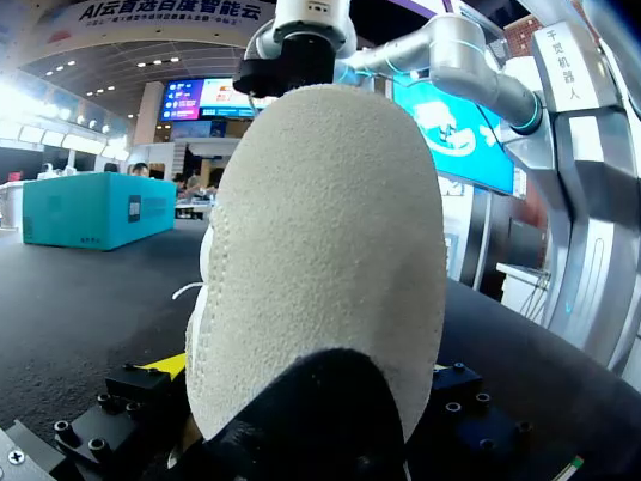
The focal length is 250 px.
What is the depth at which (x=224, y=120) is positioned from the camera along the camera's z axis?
609.0 cm

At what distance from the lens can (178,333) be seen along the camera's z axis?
15.7cm

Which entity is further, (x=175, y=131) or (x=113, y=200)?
(x=175, y=131)

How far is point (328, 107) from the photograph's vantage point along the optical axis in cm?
5.4

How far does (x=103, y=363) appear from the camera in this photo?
0.097 metres

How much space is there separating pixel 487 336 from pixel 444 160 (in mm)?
1537

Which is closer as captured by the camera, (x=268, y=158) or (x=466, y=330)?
(x=268, y=158)

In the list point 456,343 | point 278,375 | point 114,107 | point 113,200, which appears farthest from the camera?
point 114,107

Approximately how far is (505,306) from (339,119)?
40.0 cm

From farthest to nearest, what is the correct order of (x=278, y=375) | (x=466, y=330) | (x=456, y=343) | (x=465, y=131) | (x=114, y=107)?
(x=114, y=107)
(x=465, y=131)
(x=466, y=330)
(x=456, y=343)
(x=278, y=375)

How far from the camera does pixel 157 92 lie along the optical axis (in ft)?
16.712

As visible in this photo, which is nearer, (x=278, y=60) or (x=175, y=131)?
(x=278, y=60)

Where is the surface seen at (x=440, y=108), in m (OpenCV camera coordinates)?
(0.845, -0.916, 1.436)

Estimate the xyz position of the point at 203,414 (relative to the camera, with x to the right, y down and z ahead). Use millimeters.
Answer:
(-29, 44, 48)

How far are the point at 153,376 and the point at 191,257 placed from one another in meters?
0.350

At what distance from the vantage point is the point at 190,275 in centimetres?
28.6

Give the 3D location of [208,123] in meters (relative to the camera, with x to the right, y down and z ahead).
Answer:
(-3.002, -3.308, 6.009)

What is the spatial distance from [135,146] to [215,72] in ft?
9.608

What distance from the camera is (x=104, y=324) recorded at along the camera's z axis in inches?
5.29

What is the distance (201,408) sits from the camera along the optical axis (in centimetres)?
4.8

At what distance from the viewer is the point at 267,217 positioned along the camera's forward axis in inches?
2.05

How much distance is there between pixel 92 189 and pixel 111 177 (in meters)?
0.044

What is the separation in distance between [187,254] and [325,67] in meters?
0.357
